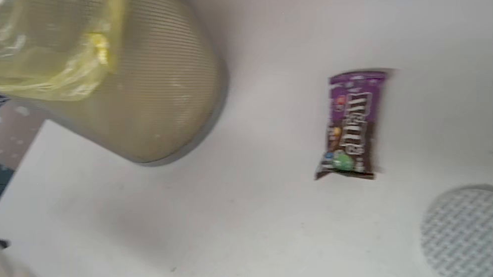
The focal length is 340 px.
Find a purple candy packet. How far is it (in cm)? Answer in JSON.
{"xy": [355, 88], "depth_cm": 37.6}
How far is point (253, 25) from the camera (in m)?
0.512
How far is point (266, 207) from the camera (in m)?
0.390
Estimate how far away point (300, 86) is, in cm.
43.2
